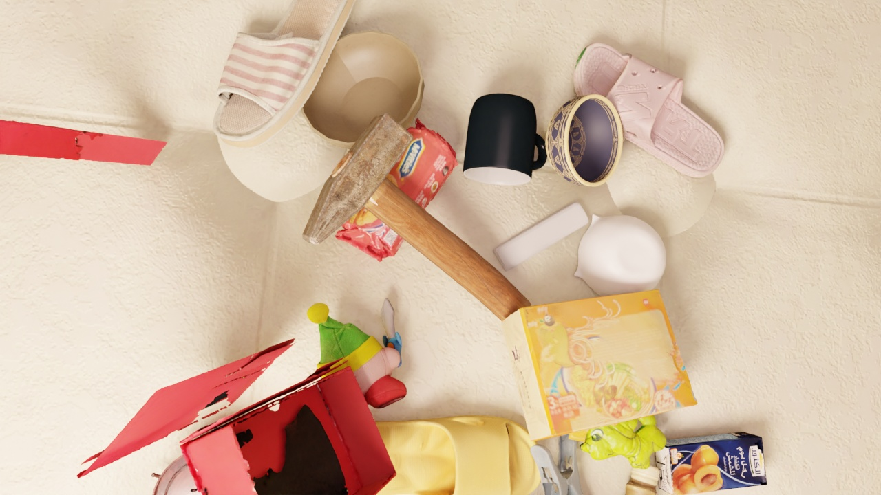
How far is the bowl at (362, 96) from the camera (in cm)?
76.6
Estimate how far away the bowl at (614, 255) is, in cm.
80.6
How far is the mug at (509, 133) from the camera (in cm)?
79.1
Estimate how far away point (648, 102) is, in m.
0.79
